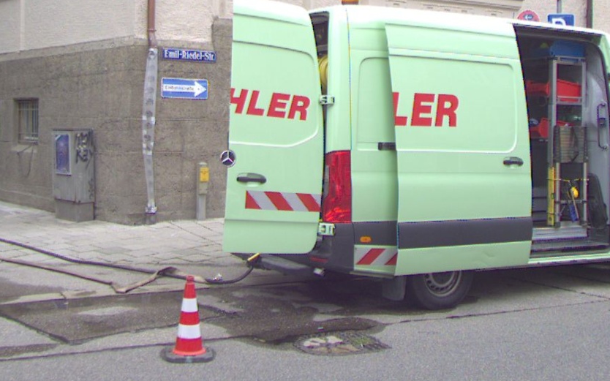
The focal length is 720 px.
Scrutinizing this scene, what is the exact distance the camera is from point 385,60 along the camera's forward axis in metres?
6.12

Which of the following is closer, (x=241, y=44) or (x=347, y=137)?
(x=241, y=44)

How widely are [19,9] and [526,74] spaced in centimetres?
945

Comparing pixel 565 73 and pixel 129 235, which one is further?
pixel 129 235

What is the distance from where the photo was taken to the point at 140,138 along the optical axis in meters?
10.9

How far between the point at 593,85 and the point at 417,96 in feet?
8.31

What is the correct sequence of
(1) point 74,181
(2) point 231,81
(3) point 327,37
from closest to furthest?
(2) point 231,81, (3) point 327,37, (1) point 74,181

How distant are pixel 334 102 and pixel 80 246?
4547mm

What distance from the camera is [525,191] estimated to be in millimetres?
6829

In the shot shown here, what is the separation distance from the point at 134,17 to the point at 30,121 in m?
3.79

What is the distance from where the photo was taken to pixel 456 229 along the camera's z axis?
21.0ft

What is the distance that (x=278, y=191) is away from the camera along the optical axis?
19.0ft

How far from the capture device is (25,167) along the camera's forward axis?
42.5 feet

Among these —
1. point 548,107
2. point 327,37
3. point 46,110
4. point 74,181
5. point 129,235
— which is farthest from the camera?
point 46,110

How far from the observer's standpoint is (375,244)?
20.5 feet

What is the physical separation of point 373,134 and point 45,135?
27.0 feet

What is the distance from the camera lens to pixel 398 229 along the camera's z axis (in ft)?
20.2

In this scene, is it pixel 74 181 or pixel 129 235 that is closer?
pixel 129 235

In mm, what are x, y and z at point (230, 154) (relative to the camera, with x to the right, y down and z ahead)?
(-582, -267, 5516)

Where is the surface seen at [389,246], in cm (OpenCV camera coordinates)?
(70, 44, 628)

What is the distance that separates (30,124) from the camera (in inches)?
523

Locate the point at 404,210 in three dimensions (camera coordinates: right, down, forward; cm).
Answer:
(80, 15, 611)

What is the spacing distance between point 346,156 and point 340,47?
875 millimetres
